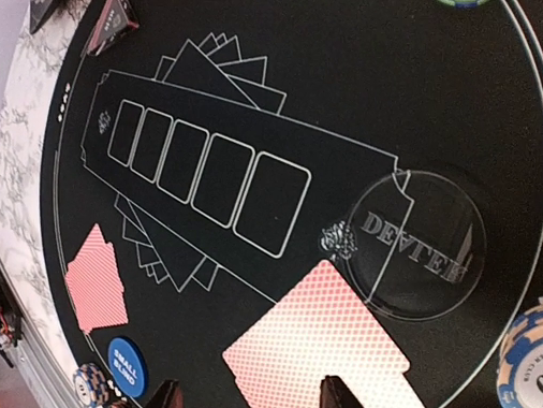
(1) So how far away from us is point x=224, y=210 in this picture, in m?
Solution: 0.201
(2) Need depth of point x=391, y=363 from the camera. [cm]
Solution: 14.6
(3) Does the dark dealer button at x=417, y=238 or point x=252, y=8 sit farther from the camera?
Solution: point x=252, y=8
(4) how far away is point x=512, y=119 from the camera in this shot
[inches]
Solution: 4.8
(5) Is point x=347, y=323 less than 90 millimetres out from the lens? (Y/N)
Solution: N.
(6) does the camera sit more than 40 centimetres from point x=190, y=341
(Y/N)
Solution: N.
